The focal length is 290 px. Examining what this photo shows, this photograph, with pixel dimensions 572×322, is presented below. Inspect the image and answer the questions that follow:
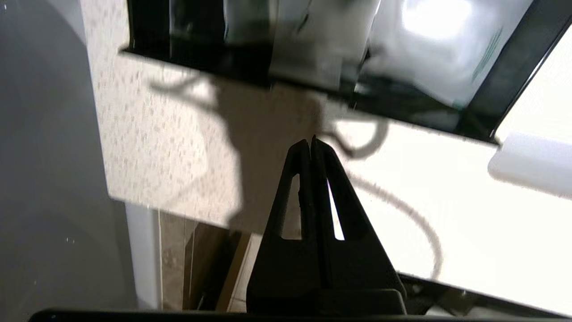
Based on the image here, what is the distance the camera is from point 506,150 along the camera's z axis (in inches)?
8.50

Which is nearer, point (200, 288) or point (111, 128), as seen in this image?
point (111, 128)

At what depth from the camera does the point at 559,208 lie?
237mm

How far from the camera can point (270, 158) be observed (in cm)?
24.6

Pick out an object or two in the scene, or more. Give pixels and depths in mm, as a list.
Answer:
- counter (156, 147): 255 mm

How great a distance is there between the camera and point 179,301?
894mm

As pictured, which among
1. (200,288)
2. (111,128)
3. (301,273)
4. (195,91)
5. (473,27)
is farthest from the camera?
(200,288)

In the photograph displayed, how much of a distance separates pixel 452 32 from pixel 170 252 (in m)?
0.779

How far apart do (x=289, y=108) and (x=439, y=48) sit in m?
0.104

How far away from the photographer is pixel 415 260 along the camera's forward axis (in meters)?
0.289

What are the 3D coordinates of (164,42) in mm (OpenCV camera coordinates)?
(-73, -73, 172)

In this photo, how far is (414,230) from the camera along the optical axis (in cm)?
26.9

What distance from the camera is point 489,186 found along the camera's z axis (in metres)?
0.234

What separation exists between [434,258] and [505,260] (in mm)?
63

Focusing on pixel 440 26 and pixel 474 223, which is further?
pixel 474 223

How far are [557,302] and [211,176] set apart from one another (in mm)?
369

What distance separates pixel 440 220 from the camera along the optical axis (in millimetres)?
259

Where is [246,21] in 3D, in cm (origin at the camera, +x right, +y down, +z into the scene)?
(-2.4, -8.5, 17.0)
